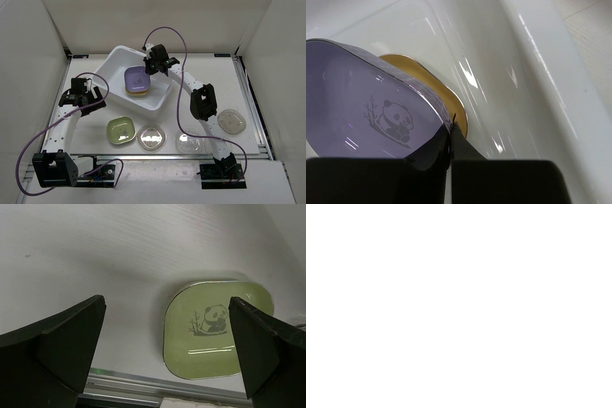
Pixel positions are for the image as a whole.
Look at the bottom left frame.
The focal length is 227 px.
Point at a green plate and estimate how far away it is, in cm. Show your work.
Position in the image: (215, 337)
Endpoints: (218, 281), (218, 377)
Apparent span = 377 - 281 = 96 px
Physical span: about 13.4 cm
Depth = focal length * physical span / apparent span = 227 * 13.4 / 96 = 31.7 cm
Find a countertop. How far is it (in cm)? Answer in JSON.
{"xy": [109, 222], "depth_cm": 24.8}
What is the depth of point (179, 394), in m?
0.359
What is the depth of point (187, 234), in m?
0.268
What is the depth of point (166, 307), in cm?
29.7
